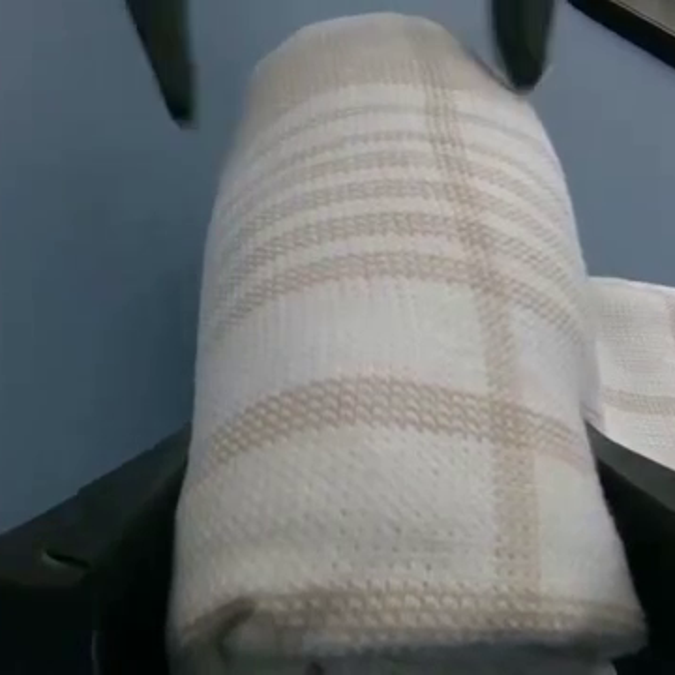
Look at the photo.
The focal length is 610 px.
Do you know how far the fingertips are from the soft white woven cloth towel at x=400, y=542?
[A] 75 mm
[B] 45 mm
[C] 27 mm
[B] 45 mm

